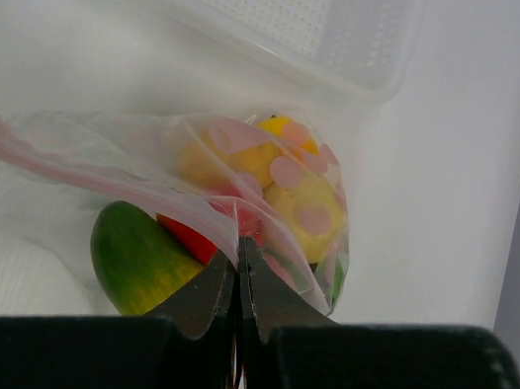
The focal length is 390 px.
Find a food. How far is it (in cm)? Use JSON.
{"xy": [143, 266], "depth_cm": 24.6}
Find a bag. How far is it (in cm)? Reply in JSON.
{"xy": [23, 199], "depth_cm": 31.5}
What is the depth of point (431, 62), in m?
0.508
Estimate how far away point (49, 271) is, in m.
0.326
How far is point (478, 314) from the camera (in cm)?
54.9
